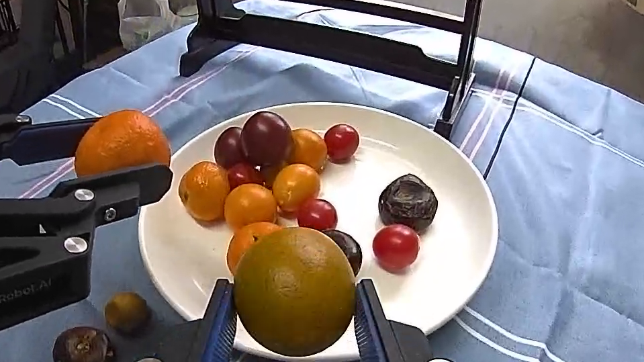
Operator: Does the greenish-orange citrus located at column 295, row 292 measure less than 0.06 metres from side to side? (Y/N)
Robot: Y
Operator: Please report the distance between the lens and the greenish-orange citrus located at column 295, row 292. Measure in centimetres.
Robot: 10.8 centimetres
